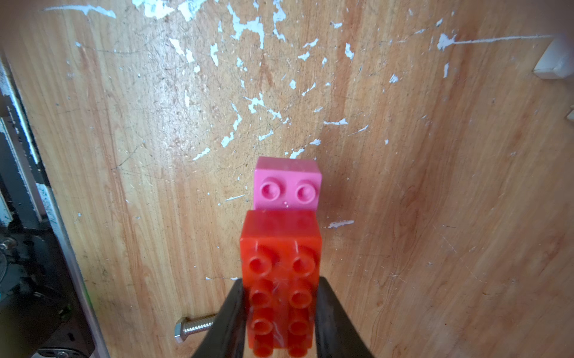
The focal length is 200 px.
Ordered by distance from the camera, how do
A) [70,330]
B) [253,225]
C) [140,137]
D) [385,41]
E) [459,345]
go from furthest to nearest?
[459,345]
[70,330]
[140,137]
[385,41]
[253,225]

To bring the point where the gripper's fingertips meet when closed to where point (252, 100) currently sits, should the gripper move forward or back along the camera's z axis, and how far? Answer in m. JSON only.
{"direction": "forward", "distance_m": 0.078}

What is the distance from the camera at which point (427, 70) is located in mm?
168

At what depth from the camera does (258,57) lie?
0.16 m

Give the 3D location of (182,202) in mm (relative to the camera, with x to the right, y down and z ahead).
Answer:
(-101, 26, 207)

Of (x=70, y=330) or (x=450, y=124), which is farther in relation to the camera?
(x=70, y=330)

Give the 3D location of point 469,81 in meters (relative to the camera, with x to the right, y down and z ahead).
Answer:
(0.162, -0.074, 0.172)

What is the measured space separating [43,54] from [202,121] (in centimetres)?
12.8

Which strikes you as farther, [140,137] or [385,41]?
[140,137]

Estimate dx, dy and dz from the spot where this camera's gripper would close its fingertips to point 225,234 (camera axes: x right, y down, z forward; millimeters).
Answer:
(-62, 11, 127)

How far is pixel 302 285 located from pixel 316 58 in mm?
154

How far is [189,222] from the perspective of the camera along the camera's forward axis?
215 mm

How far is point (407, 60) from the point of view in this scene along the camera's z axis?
16.5cm

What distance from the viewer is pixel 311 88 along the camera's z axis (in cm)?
17.1

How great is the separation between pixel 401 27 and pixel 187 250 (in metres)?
0.28

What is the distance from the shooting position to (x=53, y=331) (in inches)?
9.03

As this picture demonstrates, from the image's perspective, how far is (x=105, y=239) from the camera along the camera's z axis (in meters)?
0.22

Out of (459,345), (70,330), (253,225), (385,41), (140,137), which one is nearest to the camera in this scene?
(253,225)

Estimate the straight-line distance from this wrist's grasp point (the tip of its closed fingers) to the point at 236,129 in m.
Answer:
0.13

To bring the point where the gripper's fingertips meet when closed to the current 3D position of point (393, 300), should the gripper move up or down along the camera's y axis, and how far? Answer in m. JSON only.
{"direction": "down", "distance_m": 0.105}

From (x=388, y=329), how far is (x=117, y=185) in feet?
1.25

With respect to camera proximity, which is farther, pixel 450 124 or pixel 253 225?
pixel 450 124

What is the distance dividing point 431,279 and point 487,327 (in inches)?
5.44

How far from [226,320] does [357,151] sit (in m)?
0.17

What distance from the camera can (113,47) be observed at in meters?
0.16

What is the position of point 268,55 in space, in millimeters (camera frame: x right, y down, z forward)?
(-11, -89, 162)

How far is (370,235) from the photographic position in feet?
0.74
